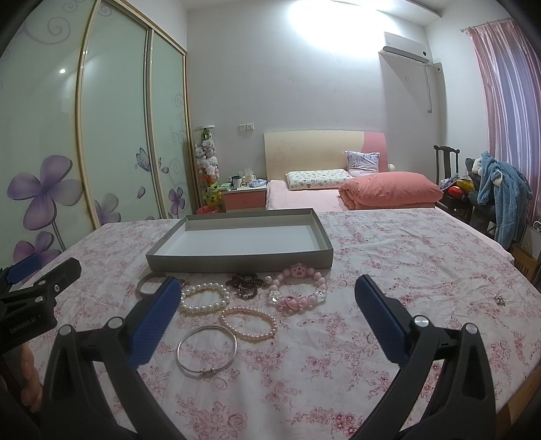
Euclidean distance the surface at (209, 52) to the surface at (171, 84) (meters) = 0.71
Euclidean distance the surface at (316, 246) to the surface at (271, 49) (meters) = 2.54
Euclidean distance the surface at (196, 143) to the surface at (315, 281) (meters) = 2.23
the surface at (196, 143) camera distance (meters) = 2.11
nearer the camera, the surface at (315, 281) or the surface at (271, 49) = surface at (315, 281)
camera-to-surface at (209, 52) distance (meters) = 1.88
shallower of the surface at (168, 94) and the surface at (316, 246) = surface at (316, 246)
